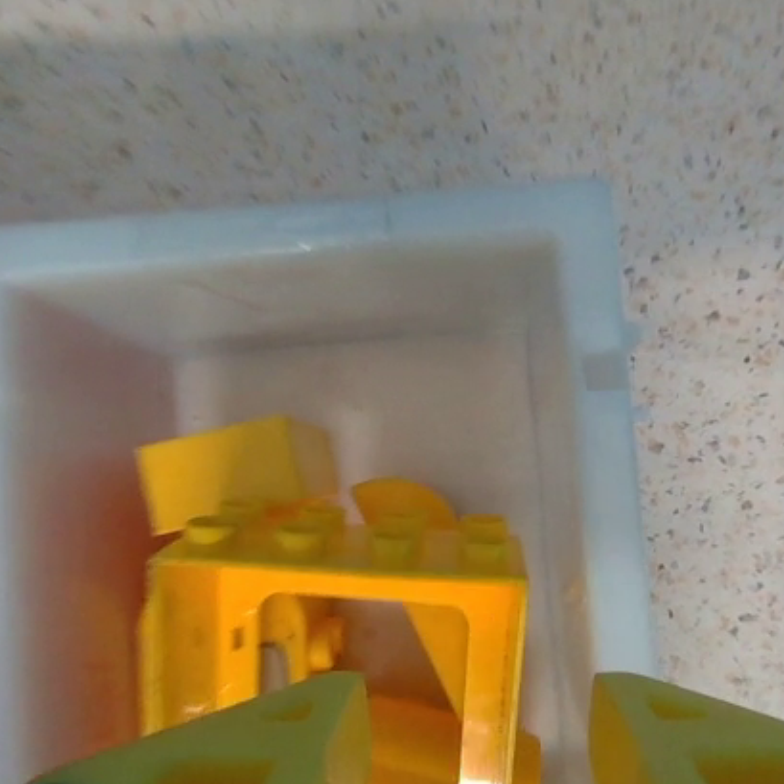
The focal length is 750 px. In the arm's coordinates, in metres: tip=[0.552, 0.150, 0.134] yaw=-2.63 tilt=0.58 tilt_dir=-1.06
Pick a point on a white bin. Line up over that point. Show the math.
White bin: pixel (292, 230)
Going straight down, the gripper lands at: (476, 646)
Error right in the picture ≈ -0.032 m
Error up in the picture ≈ 0.074 m
Picture right, in the arm's axes = (cos(yaw), sin(yaw)) = (cos(-2.63), sin(-2.63)) = (-0.872, -0.490)
Picture up, in the arm's axes = (-sin(yaw), cos(yaw)) = (0.490, -0.872)
Move = error right × picture right + error up × picture up = -0.032 × (-0.872, -0.490) + 0.074 × (0.490, -0.872) = (0.064, -0.049) m
New position = tip + move = (0.552, 0.150) + (0.064, -0.049) = (0.616, 0.101) m
Distance to move = √(0.064² + (-0.049)²) = 0.081 m
Lined up to begin with (within 0.02 m)? 0.081 ≥ 0.02, so no
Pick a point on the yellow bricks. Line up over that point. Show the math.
Yellow bricks: pixel (340, 556)
Going straight down, the gripper lands at: (476, 646)
Error right in the picture ≈ -0.026 m
Error up in the picture ≈ 0.017 m
Picture right, in the arm's axes = (cos(yaw), sin(yaw)) = (cos(-2.63), sin(-2.63)) = (-0.872, -0.490)
Picture up, in the arm's axes = (-sin(yaw), cos(yaw)) = (0.490, -0.872)
Move = error right × picture right + error up × picture up = -0.026 × (-0.872, -0.490) + 0.017 × (0.490, -0.872) = (0.031, -0.002) m
New position = tip + move = (0.552, 0.150) + (0.031, -0.002) = (0.583, 0.148) m
Distance to move = √(0.031² + (-0.002)²) = 0.031 m
Lined up to begin with (within 0.02 m)? 0.031 ≥ 0.02, so no
